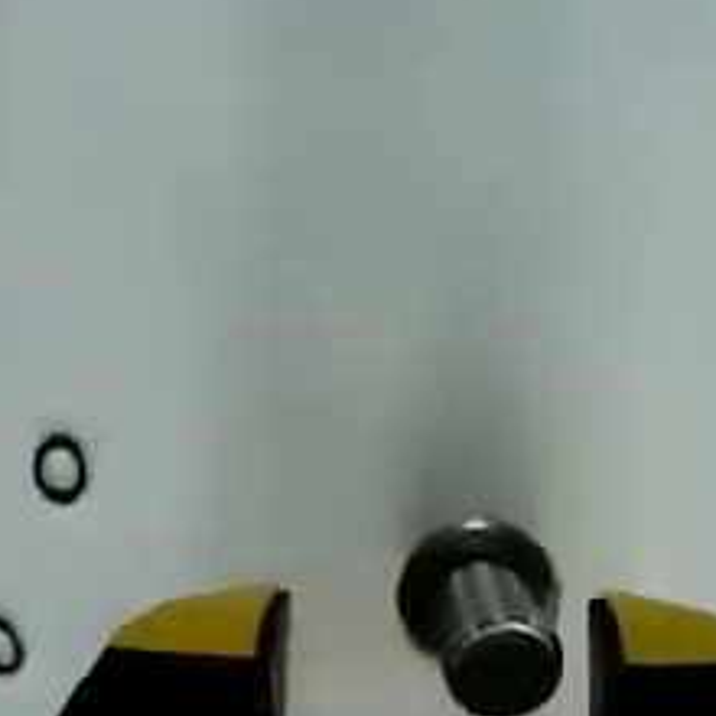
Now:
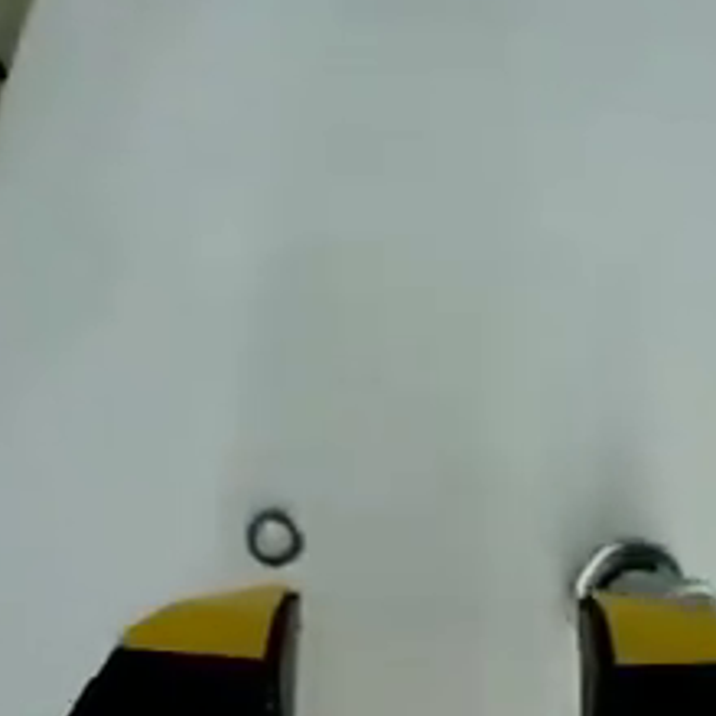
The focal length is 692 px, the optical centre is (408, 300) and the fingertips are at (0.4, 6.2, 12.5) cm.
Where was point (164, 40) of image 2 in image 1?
out of view
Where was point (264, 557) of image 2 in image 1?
[49, 488]
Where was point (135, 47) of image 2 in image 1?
out of view
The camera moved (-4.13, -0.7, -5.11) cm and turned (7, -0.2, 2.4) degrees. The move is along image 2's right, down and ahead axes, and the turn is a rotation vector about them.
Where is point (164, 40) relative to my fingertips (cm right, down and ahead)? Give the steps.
Match in image 1: out of view, so can't triangulate
Depth ≈ 27.5 cm
Right of the camera ≈ -10.7 cm
Down from the camera ≈ -11.4 cm
From the fingertips = (right, down, depth) - fingertips = (-10.7, -11.4, 27.5) - (0.4, 6.2, 12.5) = (-11.1, -17.6, 15.0) cm
Would the fingertips close on that exact spot? no
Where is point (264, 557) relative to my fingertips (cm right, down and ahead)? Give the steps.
Match in image 1: (49, 488)
Lens distortion: too large to triangulate
Depth ≈ 20.6 cm
Right of the camera ≈ -4.6 cm
Down from the camera ≈ 8.2 cm
From the fingertips = (right, down, depth) - fingertips = (-4.6, 8.2, 20.6) - (0.4, 6.2, 12.5) = (-5.0, 2.0, 8.1) cm
Would the fingertips close on that exact spot? no
